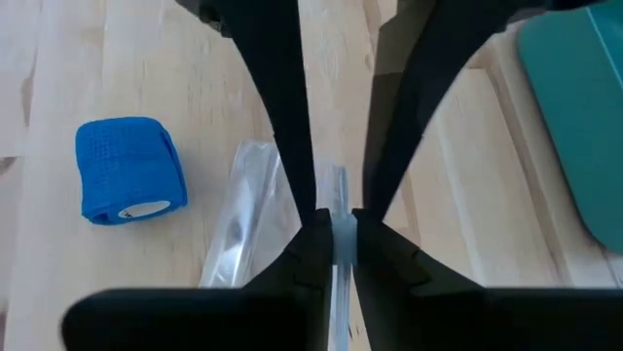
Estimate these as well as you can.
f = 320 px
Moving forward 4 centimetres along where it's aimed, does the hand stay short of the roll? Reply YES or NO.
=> YES
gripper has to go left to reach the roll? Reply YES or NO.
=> YES
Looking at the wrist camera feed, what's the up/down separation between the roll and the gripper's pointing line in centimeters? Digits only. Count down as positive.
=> -0.4
